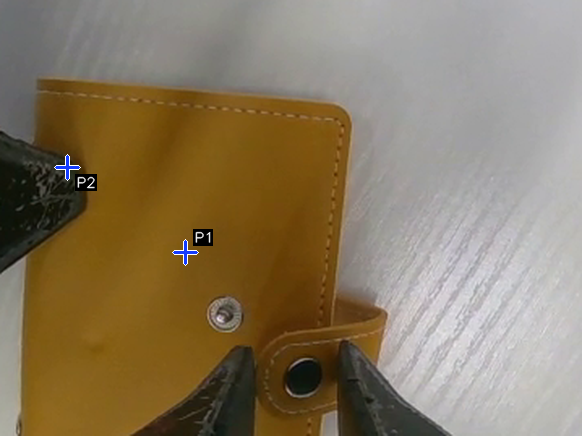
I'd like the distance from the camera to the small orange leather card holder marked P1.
0.15 meters

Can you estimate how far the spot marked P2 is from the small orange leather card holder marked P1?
0.03 meters

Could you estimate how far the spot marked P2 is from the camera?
0.15 meters

